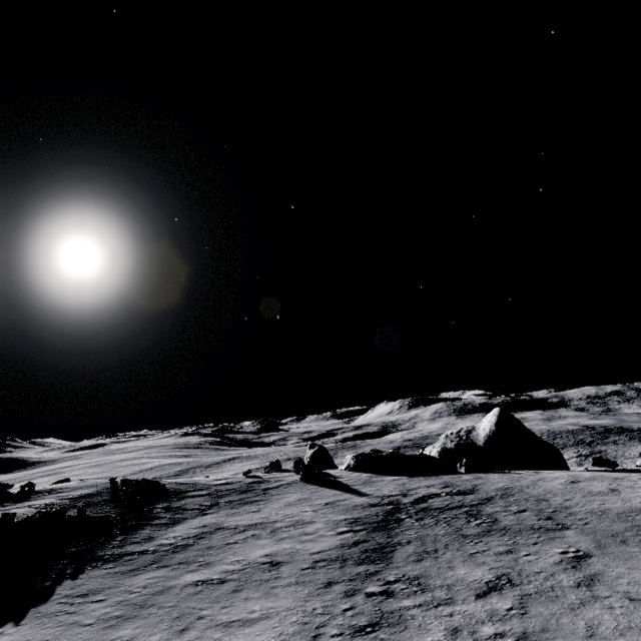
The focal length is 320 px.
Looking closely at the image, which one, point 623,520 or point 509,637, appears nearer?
point 509,637

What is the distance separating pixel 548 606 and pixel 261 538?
477 inches

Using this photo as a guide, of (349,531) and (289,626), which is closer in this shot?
(289,626)

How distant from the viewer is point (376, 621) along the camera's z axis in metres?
9.25

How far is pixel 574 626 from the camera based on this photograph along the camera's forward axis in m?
8.31

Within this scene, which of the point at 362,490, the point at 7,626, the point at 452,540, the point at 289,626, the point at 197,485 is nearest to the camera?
the point at 289,626

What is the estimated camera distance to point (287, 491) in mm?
24328

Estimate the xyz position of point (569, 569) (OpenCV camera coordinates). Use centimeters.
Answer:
(858, 858, 1105)

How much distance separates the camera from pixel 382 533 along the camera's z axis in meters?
15.6

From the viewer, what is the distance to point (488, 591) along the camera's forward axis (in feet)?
33.4

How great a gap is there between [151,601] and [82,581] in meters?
4.38

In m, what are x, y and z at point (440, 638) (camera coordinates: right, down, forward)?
(3.11, 8.26, 8.33)

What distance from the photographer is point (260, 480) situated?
2875 centimetres

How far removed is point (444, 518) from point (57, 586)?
17.6 m

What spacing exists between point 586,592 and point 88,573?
18.8 meters

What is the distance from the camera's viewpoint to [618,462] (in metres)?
50.1

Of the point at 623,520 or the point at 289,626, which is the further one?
the point at 623,520

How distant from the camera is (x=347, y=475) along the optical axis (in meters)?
29.8

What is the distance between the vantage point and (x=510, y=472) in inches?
1107

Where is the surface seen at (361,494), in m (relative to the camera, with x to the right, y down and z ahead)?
(2.82, 12.06, 22.25)

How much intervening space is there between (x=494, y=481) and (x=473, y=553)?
12.5 m

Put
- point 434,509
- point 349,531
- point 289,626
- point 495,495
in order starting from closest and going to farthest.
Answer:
point 289,626 < point 349,531 < point 434,509 < point 495,495

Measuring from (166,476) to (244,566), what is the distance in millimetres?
68699
